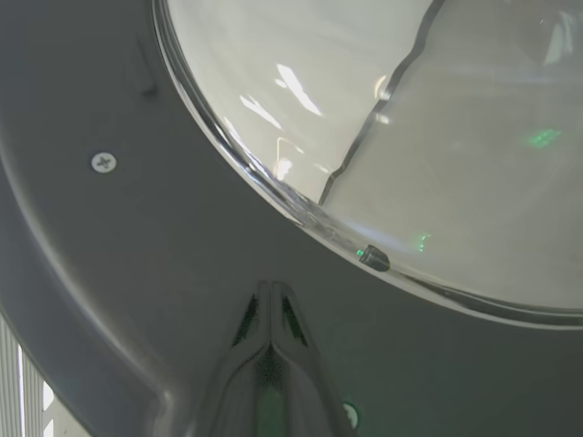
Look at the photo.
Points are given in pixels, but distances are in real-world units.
How far apart, point to point, are the spot at (190, 136) and the spot at (159, 126)?
Answer:
0.9 centimeters.
So how far away from us is the spot at (102, 68) in this picture?
(1) 2.3 centimeters
(2) 10.3 centimeters
(3) 4.8 centimeters
Answer:
(2)
i need the depth for the spot at (112, 53)
(1) 19.9 centimeters
(2) 10.6 centimeters
(3) 37.5 centimeters
Answer:
(2)
Answer this for the image: the spot at (72, 379) closer to the camera than the spot at (155, 74)?
(1) Yes
(2) No
Answer:
(1)
What's the depth of the spot at (69, 188) in this frame?
(1) 4.7 centimeters
(2) 8.6 centimeters
(3) 2.5 centimeters
Answer:
(2)
What is the true 3D distance from the spot at (155, 74) to the spot at (102, 68)?
Answer:
1.5 centimeters.
How far does the camera sit from the spot at (159, 126)?
(1) 10.3 centimeters
(2) 6.9 centimeters
Answer:
(1)
depth of the spot at (190, 136)
(1) 10.7 centimeters
(2) 7.1 centimeters
Answer:
(1)
